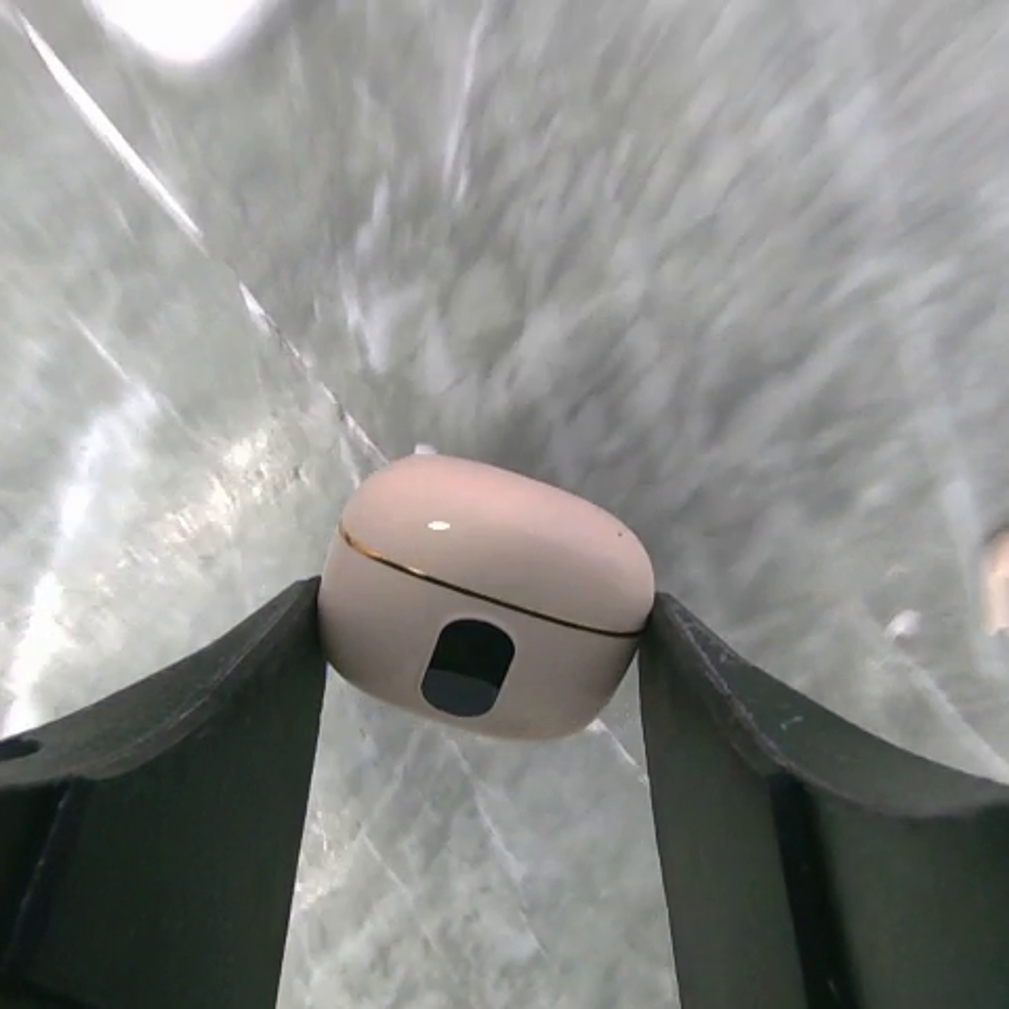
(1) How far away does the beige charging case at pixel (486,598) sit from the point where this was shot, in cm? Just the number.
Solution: 12.4
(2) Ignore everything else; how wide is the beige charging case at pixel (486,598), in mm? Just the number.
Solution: 51
